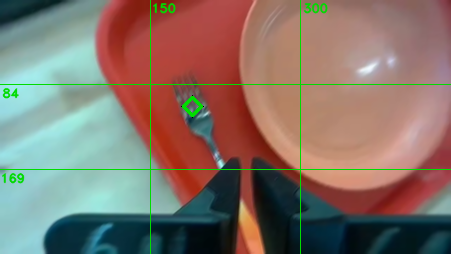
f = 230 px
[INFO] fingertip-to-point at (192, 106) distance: 6 in.
